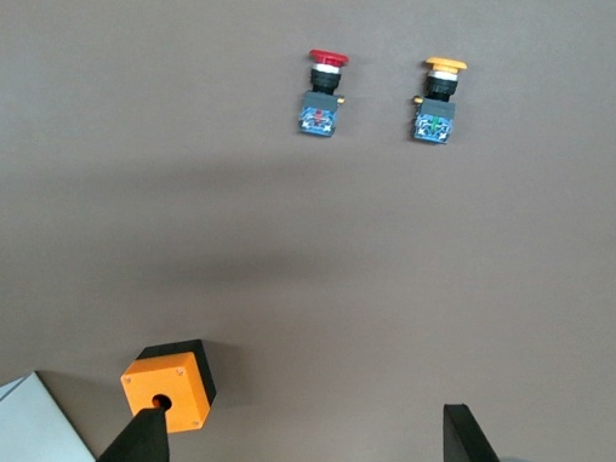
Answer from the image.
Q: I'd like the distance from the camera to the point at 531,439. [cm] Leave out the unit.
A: 55.8
